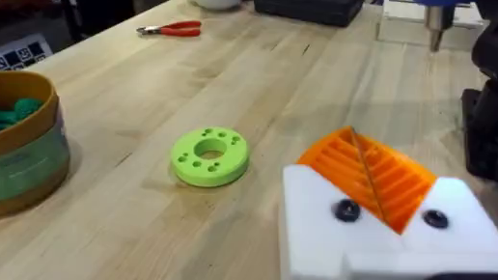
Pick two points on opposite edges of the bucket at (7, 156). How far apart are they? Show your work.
True span ≈ 15.5 cm
Edges: (15, 71), (15, 212)
Apparent span = 212 - 71 = 141 px
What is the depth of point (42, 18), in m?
3.099
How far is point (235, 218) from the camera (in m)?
0.354
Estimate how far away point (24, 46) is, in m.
1.464
